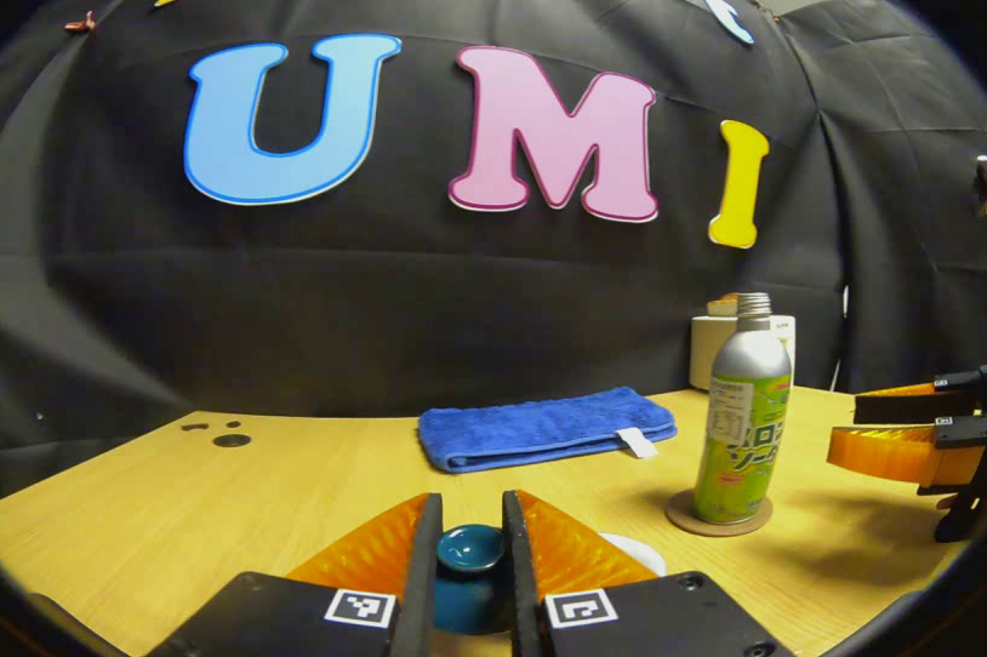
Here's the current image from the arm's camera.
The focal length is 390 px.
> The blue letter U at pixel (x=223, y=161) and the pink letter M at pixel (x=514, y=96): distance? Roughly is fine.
Approximately 45 cm.
